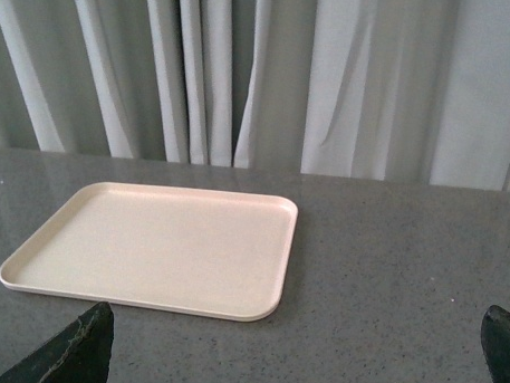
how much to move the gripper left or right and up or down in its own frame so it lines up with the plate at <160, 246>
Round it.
Move the gripper 13 centimeters to the left and 23 centimeters down.
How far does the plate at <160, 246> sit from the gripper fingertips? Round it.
Around 45 centimeters to the plate at <160, 246>.
